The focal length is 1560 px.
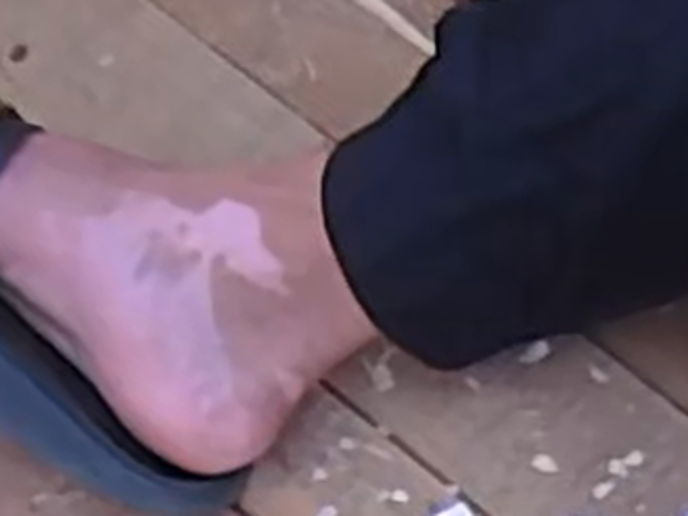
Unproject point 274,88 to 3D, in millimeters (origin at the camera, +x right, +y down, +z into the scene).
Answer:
(-32, -79, 739)

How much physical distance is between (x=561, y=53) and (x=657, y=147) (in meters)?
0.052

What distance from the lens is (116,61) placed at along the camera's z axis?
0.756 m

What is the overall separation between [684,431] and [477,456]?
8.5 cm

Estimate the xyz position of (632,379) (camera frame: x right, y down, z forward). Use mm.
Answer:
(118, 50, 633)

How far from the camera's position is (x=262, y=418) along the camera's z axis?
1.973ft

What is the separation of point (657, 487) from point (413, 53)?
246 mm

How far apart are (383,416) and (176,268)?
0.362 feet

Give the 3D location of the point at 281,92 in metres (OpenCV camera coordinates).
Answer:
(-0.029, -0.077, 0.737)

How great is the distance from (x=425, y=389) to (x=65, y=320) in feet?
0.481

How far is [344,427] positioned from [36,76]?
241 millimetres

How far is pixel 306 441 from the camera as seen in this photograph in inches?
25.49

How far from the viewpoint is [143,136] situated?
74.3 centimetres

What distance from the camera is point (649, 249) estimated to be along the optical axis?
1.772 feet

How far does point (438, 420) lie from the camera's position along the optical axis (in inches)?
25.26

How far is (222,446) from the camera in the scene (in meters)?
0.600

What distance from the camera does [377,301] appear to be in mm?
589

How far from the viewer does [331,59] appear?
737 mm

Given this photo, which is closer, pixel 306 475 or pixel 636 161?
pixel 636 161
